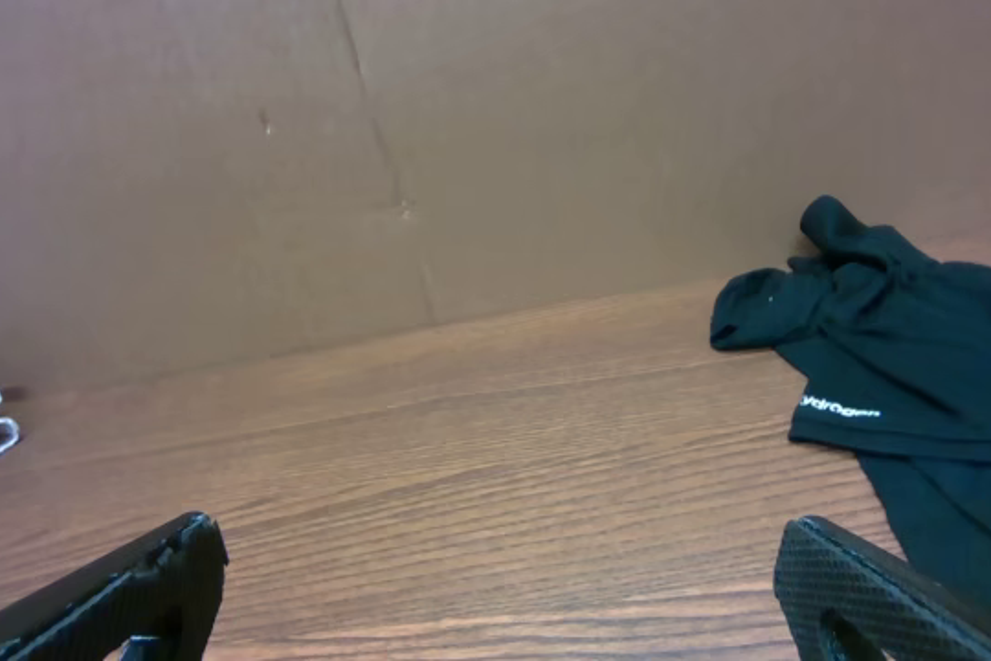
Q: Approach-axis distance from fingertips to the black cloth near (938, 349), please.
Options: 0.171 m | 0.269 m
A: 0.269 m
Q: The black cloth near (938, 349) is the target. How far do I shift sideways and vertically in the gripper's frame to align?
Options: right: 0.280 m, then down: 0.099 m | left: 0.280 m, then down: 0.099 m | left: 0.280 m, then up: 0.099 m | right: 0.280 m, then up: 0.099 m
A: right: 0.280 m, then down: 0.099 m
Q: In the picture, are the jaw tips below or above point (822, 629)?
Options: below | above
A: above
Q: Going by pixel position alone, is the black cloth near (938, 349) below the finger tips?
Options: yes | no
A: no
